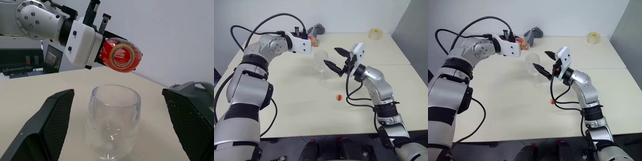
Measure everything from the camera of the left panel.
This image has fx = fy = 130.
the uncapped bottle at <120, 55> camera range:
177 mm
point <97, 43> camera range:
184 mm
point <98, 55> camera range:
196 mm
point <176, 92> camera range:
84 mm
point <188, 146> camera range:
71 mm
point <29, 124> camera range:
60 mm
